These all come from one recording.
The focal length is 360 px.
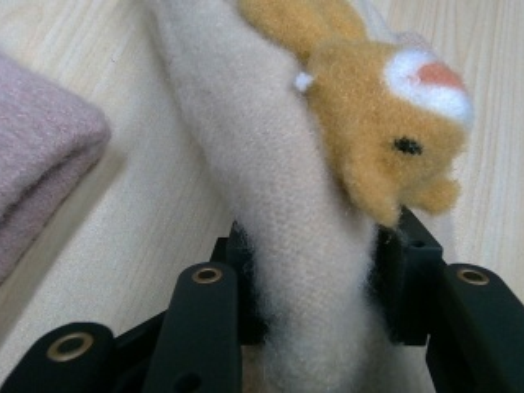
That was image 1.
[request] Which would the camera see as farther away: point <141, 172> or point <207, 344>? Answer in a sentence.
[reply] That's point <141, 172>.
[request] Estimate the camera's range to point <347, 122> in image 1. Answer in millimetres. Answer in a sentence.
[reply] It's roughly 71 mm from the lens.
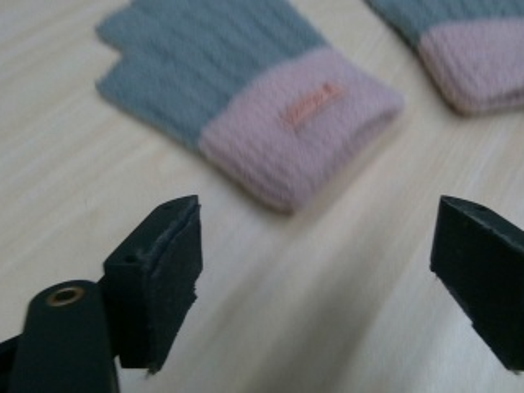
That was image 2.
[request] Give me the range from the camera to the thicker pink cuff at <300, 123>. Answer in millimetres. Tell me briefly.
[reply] Approximately 139 mm.
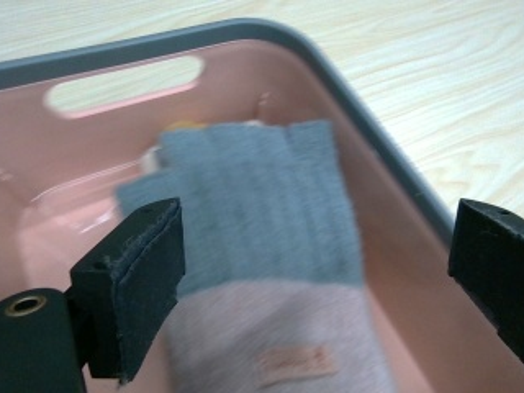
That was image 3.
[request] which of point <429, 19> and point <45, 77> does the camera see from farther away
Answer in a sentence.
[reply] My answer is point <429, 19>.
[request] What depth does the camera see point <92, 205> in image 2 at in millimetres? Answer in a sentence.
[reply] It's about 147 mm away.
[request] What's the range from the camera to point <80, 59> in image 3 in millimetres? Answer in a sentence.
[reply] The depth is 174 mm.
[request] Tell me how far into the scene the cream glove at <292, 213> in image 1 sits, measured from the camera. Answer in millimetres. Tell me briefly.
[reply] 72 mm or so.
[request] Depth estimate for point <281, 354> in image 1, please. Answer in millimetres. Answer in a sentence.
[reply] It's roughly 72 mm from the lens.
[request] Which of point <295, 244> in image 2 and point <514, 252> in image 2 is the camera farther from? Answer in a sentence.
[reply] Point <295, 244> in image 2 sits farther back.
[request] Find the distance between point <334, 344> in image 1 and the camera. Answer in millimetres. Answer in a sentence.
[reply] I'd estimate 71 mm.
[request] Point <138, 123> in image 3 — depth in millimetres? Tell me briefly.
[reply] Somewhere near 218 mm.
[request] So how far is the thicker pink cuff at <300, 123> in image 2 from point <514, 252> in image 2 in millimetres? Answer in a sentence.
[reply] The distance is about 90 mm.
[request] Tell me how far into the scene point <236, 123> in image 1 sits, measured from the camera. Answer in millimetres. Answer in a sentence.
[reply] It's about 79 mm away.
